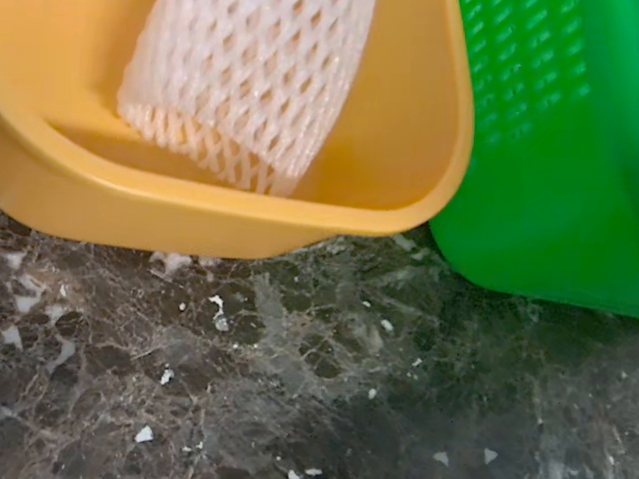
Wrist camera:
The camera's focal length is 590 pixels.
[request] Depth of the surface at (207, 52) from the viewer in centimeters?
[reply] Around 18.3 centimetres.
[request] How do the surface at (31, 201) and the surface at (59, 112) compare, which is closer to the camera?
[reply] The surface at (31, 201) sits closer.
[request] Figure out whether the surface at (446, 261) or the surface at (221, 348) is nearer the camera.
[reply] The surface at (221, 348) sits closer.
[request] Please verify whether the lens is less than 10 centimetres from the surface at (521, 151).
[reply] no
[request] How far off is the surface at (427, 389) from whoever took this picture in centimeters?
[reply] The surface at (427, 389) sits about 26.8 centimetres away.
